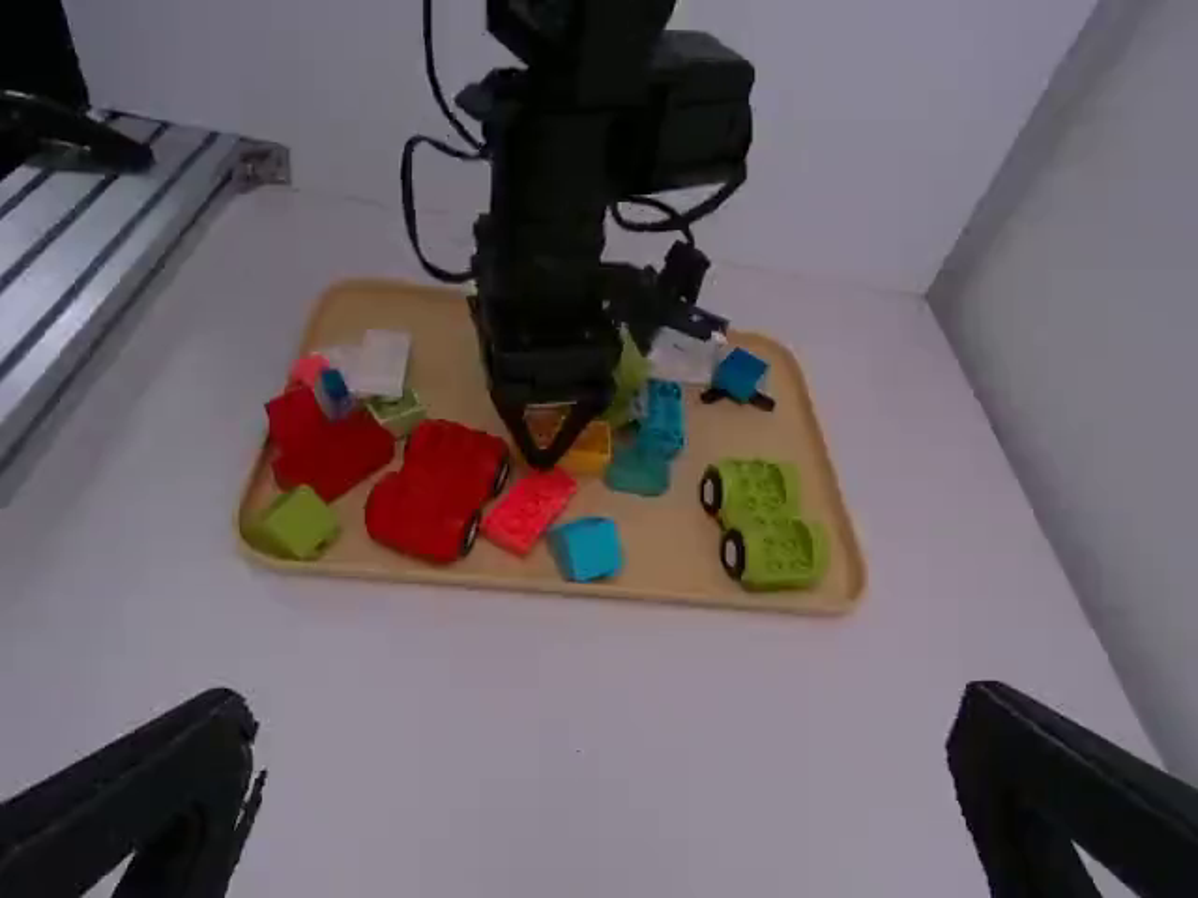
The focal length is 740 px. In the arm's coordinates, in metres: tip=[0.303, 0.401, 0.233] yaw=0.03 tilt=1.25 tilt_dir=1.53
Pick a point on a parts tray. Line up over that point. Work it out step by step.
Parts tray: at (674, 543)
Going straight down, the gripper lands: below the image
Offset right in the image ≈ 0.097 m
Offset up in the image ≈ 0.247 m
Image right, in the arm's axes = (cos(yaw), sin(yaw)) = (cos(0.03), sin(0.03)) = (1.000, 0.030)
Image up, in the arm's axes = (-sin(yaw), cos(yaw)) = (-0.030, 1.000)
Move = offset right × image right + offset up × image up = 0.097 × (1.000, 0.030) + 0.247 × (-0.030, 1.000) = (0.090, 0.250) m
Goal = tip + move = (0.303, 0.401) + (0.090, 0.250) = (0.393, 0.651) m
Distance to move = √(0.090² + 0.250²) = 0.266 m
Lined up before moving (within 0.02 m)? 0.266 ≥ 0.02, so no
